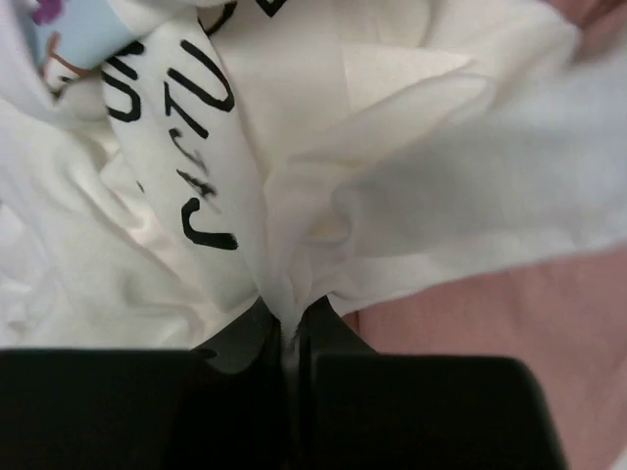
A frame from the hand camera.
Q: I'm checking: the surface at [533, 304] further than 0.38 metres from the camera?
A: Nope
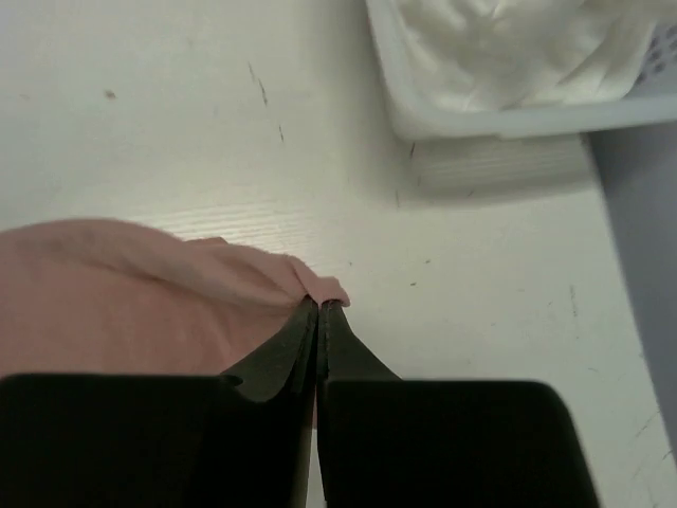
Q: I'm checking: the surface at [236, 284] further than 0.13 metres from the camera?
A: Yep
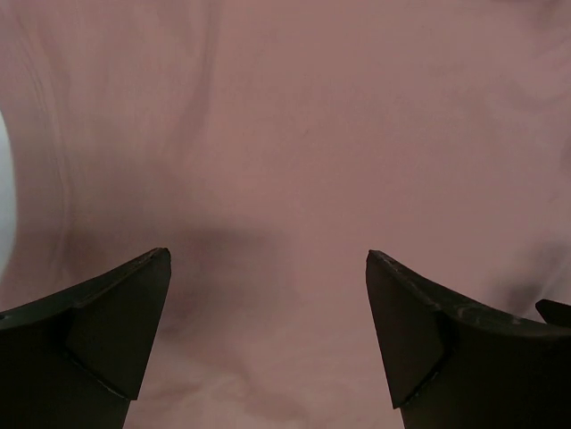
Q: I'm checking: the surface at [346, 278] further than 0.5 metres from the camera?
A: Nope
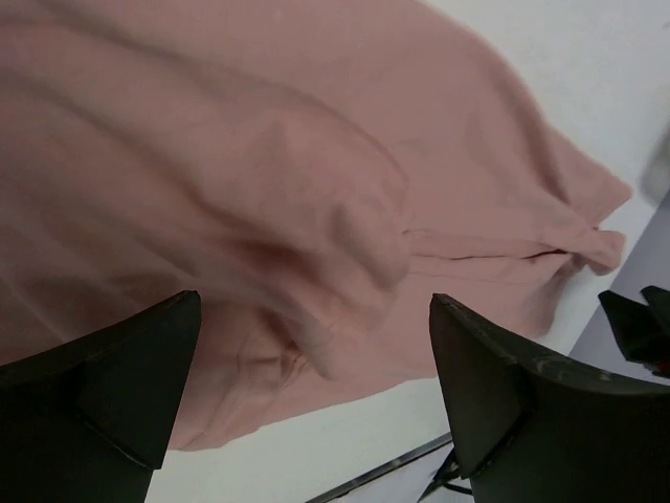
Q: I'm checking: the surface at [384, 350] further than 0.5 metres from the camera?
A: Nope
